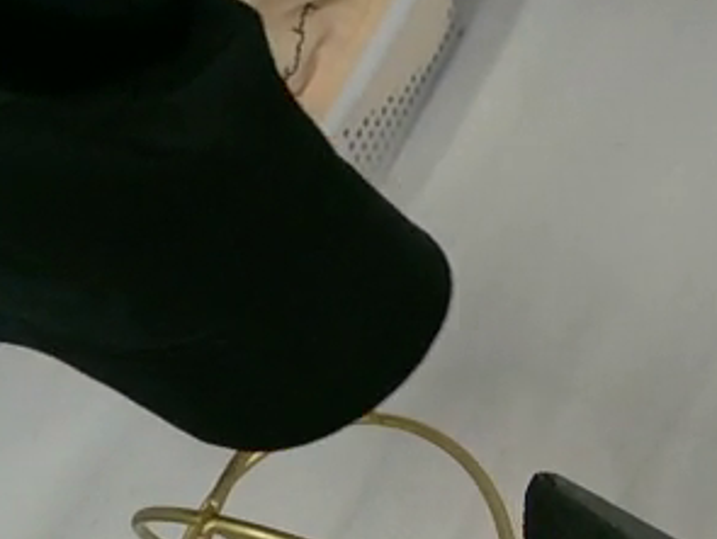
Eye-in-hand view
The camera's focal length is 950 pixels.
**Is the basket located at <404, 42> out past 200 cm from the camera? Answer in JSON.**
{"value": false}

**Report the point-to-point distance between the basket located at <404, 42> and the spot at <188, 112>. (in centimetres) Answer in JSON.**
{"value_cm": 45.5}

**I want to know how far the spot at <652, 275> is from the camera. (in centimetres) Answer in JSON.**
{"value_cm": 55.4}

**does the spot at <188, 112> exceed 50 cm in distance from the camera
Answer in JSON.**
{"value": false}

